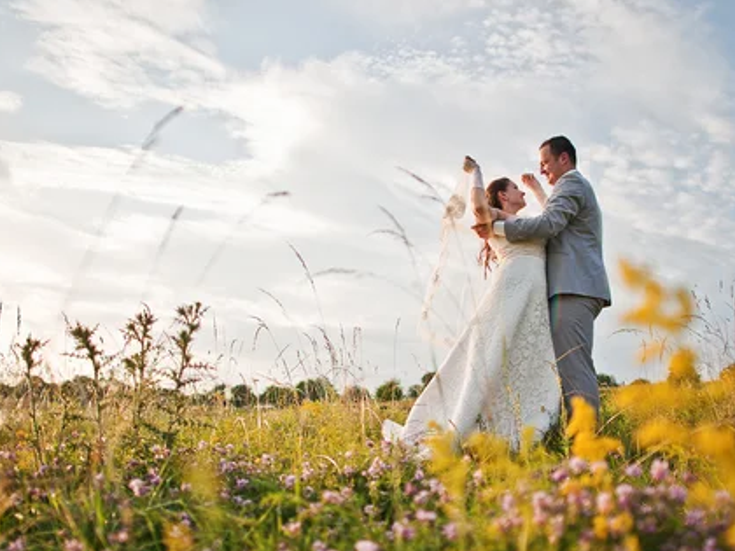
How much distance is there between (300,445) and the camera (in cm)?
576

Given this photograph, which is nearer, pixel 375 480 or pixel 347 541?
pixel 347 541

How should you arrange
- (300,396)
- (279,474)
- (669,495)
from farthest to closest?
(300,396) → (279,474) → (669,495)

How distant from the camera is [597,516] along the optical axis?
271cm

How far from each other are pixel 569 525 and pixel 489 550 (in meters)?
0.34

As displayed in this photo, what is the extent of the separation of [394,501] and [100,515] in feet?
5.04

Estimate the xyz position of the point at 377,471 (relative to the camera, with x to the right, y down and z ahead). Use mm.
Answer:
(65, 1282, 4541)

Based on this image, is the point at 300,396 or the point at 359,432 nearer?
the point at 359,432

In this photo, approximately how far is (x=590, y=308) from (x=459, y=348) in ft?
4.36

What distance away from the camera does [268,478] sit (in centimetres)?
459

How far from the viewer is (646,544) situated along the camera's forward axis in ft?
8.78

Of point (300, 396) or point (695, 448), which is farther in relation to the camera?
point (300, 396)

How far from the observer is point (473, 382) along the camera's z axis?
6329 mm

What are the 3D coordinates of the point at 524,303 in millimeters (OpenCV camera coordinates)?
(1480, 267, 6533)

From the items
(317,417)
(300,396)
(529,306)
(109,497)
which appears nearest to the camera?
(109,497)

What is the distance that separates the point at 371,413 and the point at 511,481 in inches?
154

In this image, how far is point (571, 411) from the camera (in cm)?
645

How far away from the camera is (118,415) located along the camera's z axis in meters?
5.78

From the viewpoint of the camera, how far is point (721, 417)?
6982mm

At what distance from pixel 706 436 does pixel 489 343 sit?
427 cm

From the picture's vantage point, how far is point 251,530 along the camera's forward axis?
348 centimetres

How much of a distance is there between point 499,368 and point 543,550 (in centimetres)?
375

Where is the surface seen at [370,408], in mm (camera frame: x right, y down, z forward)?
(32, 1457, 7621)
